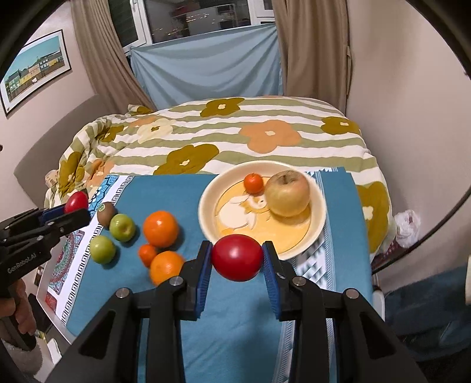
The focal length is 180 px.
If the kiwi stays put and the small mandarin near <253, 183> is nudged so they separate, which way is the small mandarin near <253, 183> nudged, left or right, as the camera sees it?
Answer:
right
If a person looks straight into the lens, is the small mandarin near <253, 183> on their right side relative to the kiwi?
Answer:
no
